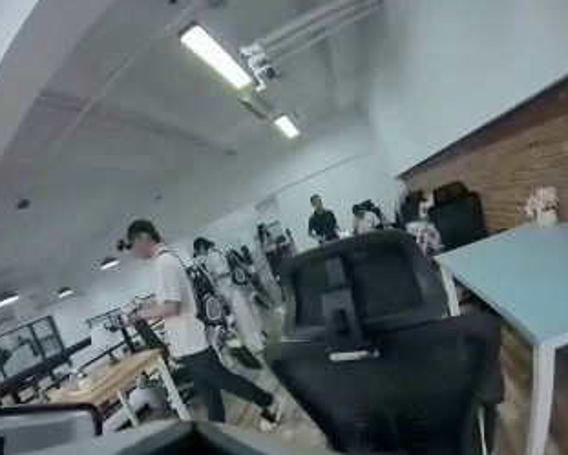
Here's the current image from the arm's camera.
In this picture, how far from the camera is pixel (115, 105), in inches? 117.5 in
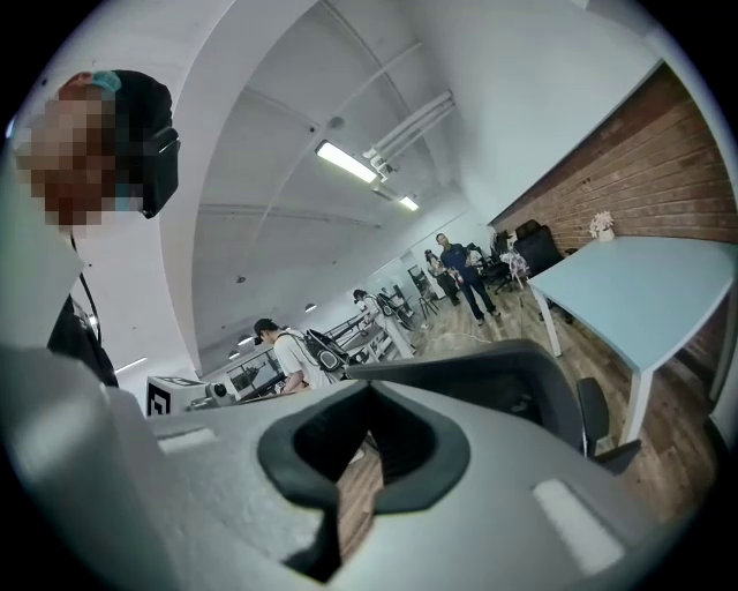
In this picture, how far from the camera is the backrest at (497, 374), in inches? 4.7 in
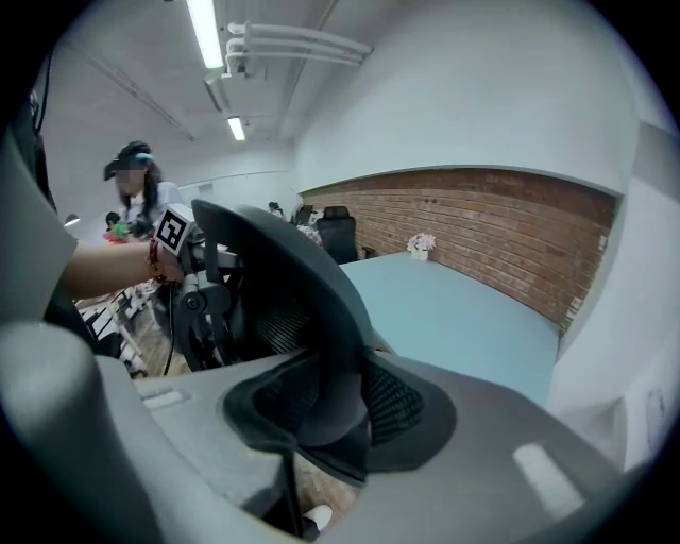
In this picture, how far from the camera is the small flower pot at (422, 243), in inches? 42.8 in
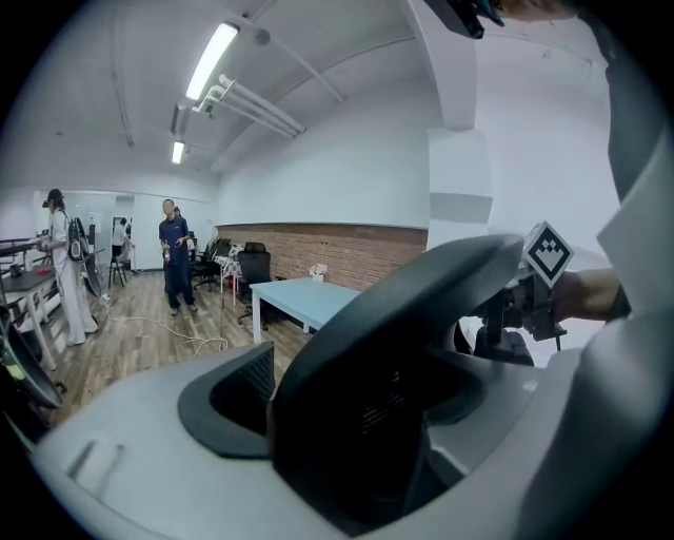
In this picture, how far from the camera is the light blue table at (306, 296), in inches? 50.7 in
